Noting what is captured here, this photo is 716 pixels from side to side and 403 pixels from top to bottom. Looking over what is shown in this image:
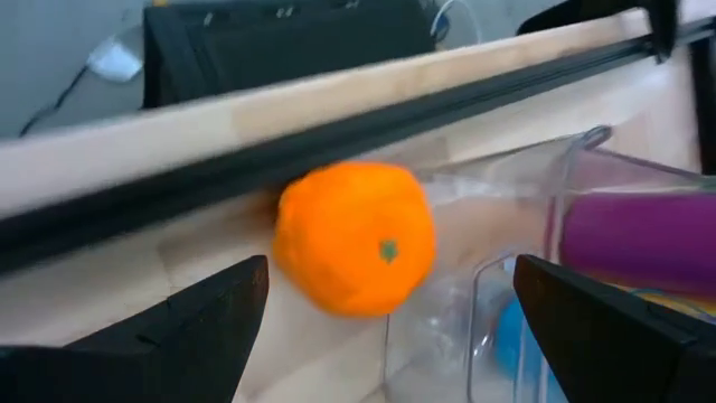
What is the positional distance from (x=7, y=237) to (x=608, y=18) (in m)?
0.420

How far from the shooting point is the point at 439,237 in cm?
23.1

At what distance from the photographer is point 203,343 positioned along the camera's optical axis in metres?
0.071

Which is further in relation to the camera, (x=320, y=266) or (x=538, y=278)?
(x=320, y=266)

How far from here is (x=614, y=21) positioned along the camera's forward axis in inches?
12.42

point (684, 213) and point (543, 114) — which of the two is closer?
point (684, 213)

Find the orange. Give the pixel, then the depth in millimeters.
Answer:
(356, 236), 139 millimeters

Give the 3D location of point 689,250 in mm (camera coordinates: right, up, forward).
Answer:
(199, -27, 217)

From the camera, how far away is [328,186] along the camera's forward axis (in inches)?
5.59

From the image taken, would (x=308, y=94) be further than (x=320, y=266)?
Yes

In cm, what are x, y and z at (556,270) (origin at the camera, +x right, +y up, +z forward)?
(5.0, -1.7, 9.3)

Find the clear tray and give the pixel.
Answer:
(450, 296)

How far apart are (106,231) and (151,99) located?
412 millimetres

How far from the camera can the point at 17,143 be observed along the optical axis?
0.426ft

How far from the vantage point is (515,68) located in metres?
0.256

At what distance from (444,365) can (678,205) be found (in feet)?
0.605

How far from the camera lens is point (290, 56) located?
1.528ft

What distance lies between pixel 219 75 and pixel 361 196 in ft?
1.182

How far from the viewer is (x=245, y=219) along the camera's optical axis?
0.560ft
